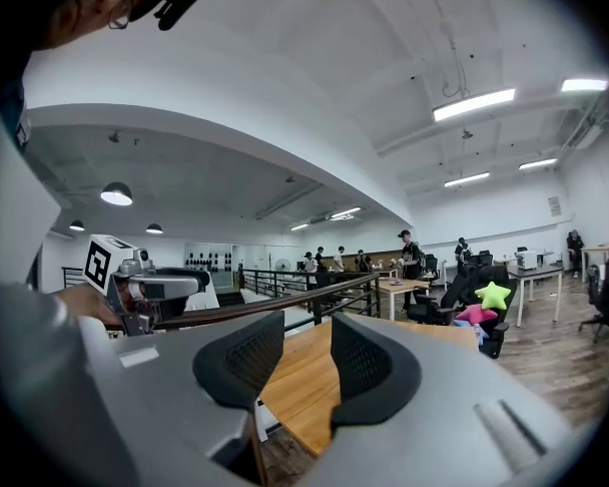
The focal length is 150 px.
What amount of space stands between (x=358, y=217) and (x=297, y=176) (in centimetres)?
342.2

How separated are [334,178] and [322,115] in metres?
1.007

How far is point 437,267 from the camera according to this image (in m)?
4.212

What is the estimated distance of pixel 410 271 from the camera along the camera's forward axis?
2.694 m

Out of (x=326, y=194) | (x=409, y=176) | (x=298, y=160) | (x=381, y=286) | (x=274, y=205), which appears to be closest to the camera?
(x=298, y=160)

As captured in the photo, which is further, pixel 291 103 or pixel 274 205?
pixel 274 205

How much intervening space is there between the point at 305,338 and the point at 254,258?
6.190 m

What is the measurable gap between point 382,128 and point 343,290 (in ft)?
10.244

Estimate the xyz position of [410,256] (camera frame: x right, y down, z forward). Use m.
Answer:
(2.177, 0.263, 2.730)

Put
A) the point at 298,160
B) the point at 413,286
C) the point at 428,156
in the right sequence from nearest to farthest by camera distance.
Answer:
the point at 298,160 < the point at 413,286 < the point at 428,156

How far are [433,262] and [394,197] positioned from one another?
2834 millimetres

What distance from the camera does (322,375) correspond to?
1.710ft

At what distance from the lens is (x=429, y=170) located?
132.77 inches

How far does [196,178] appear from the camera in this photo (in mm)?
3558

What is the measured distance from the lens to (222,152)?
9.139ft

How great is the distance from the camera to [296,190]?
484.6 centimetres

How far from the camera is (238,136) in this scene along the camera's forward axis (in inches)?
38.22

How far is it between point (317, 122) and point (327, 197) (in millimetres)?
3859

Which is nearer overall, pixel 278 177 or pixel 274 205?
pixel 278 177

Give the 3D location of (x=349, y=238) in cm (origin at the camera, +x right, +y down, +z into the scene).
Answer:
(204.7, -20.7, 676.7)

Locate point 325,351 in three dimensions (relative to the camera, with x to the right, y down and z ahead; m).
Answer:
(0.108, 0.584, 0.715)

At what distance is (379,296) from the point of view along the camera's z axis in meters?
2.090
